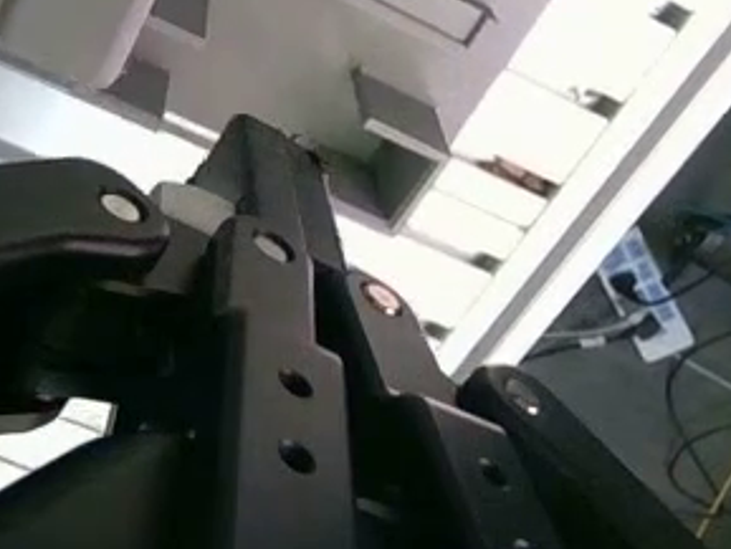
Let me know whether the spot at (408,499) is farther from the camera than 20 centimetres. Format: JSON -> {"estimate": false}
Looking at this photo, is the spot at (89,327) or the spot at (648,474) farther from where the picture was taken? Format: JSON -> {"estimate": "spot at (648,474)"}
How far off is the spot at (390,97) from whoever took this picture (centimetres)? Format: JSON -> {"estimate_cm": 36.4}
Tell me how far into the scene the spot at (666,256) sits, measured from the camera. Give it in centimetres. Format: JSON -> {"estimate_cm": 144.7}
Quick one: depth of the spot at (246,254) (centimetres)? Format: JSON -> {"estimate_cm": 11.6}
